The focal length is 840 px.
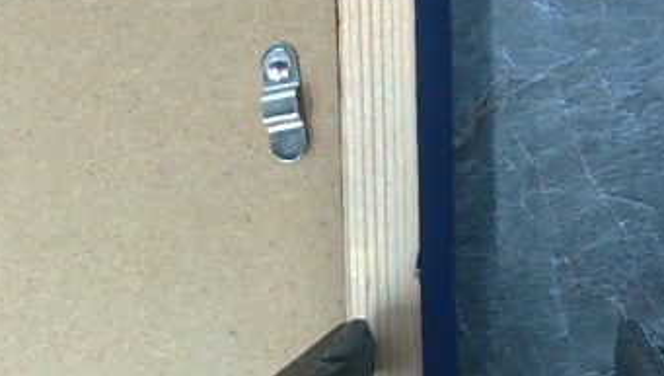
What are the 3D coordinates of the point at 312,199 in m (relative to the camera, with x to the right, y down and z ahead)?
(-0.003, 0.002, 0.169)

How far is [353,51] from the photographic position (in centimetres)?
15.6

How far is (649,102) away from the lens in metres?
0.149

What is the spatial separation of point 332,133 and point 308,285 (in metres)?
0.030

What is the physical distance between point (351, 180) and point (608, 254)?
0.164ft

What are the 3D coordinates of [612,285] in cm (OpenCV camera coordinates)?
(5.3, 1.8, 15.2)

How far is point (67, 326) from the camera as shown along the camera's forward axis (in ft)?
0.631

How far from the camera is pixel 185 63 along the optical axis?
0.180 metres

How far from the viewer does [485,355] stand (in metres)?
0.163

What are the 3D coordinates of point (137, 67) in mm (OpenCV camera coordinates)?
(-38, -24, 184)

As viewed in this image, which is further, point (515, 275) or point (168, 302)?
point (168, 302)

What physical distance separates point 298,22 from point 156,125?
37mm

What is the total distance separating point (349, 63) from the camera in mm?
157

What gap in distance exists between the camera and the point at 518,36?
0.527ft

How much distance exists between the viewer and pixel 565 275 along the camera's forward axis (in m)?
0.156

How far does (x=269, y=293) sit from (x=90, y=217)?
4.4 cm

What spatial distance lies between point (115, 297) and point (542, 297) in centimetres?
9.0

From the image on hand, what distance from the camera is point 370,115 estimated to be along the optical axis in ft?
0.509

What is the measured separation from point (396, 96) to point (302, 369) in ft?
0.185
